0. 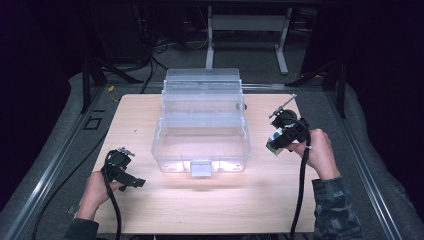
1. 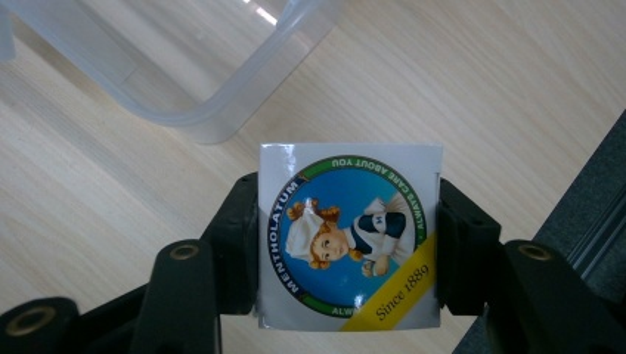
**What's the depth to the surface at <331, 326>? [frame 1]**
79 millimeters

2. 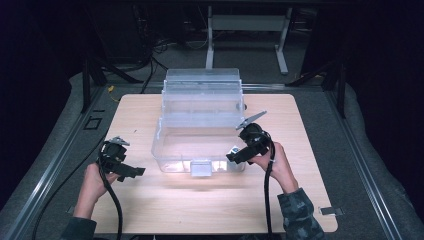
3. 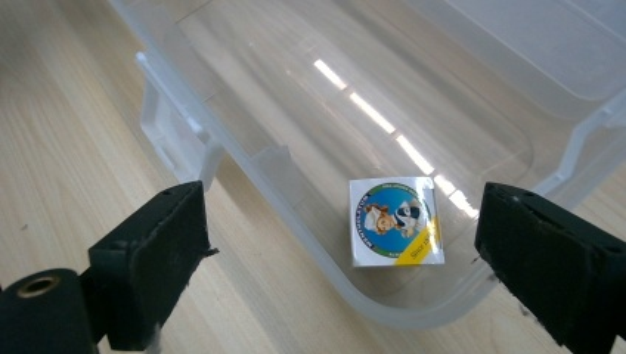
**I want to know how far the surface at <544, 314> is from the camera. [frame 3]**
71 millimeters

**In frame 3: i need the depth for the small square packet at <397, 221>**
159 millimeters

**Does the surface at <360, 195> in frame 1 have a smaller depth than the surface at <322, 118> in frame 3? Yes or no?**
yes

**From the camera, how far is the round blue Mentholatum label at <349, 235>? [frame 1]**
79 millimeters

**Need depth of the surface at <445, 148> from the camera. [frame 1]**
286 millimeters

